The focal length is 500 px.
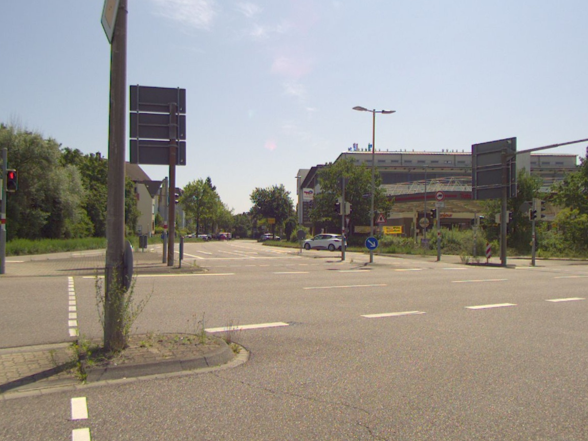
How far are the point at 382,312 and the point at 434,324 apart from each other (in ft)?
3.37

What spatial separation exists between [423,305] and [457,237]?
38307 millimetres

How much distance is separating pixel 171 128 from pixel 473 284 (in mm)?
11955

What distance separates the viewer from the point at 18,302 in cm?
849

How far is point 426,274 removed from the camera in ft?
56.0

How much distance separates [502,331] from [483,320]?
0.95 meters

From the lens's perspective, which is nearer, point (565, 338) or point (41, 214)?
point (565, 338)

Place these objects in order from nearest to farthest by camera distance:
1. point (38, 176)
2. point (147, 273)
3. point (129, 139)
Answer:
point (147, 273) < point (129, 139) < point (38, 176)

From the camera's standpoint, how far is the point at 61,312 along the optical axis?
7.68 meters

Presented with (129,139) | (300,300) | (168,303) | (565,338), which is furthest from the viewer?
(129,139)

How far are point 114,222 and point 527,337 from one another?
234 inches

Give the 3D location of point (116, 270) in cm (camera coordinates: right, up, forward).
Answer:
(-205, -55, 563)

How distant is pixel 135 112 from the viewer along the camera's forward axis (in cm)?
1906

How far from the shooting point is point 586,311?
34.3 feet

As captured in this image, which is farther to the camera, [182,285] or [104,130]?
[182,285]

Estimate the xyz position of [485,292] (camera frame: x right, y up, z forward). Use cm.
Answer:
(466, -171, 1285)

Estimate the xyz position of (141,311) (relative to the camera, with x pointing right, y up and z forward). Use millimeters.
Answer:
(-2516, -1446, 8063)

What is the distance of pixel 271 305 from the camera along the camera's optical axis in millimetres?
9444

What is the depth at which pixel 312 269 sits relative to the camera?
17756 mm

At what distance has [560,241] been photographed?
145ft

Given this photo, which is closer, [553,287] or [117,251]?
[117,251]

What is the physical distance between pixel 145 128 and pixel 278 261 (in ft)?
24.8

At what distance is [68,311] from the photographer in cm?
802
